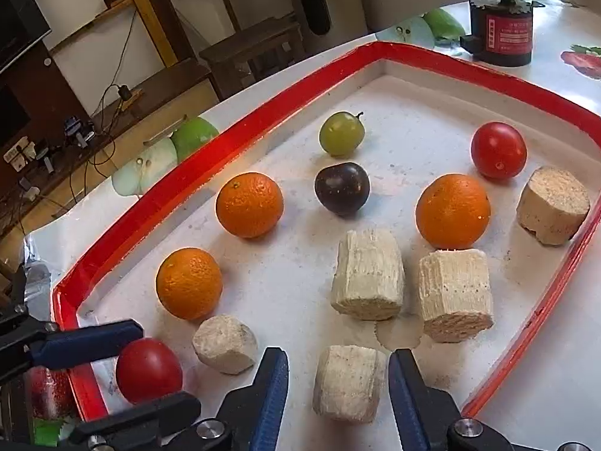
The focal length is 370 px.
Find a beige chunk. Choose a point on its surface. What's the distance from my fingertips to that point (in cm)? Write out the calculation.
Where the fingertips would meet: at (337, 365), depth ~ 12.9 cm
Beige chunk: at (346, 384), depth ~ 12.4 cm
Forward = object depth - fingertip depth = 12.4 - 12.9 = -0.5 cm
Right of the fingertips ~ 0.3 cm
Down from the fingertips ~ 0.5 cm
Straight-line distance = sqrt(forward**2 + right**2 + down**2) = sqrt((-0.5)**2 + 0.3**2 + 0.5**2) = 0.8 cm
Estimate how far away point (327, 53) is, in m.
0.281
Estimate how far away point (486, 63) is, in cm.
27.6
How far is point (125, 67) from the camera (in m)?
1.524
